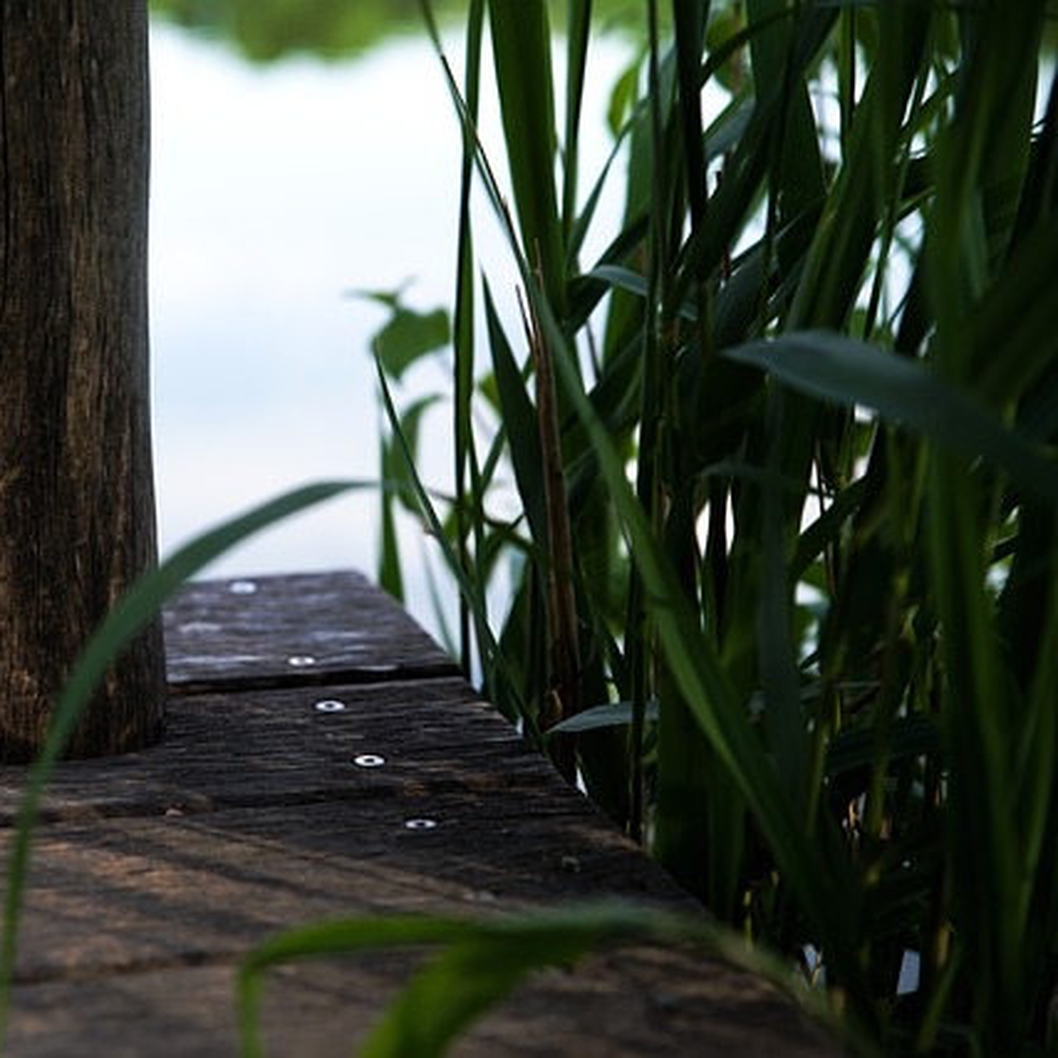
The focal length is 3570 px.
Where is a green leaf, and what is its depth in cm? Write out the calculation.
Position in the image: (903, 400)
Opposite edges: (742, 345), (1056, 472)
Apparent size = sqrt((1056 - 742)^2 + (472 - 345)^2) = 339 px
Physical size: about 16.0 cm
Distance from the camera = focal length * physical size / apparent size = 3570 * 16.0 / 339 = 168.5 cm
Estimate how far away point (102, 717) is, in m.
2.30
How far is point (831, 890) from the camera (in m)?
1.85
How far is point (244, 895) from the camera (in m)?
2.05
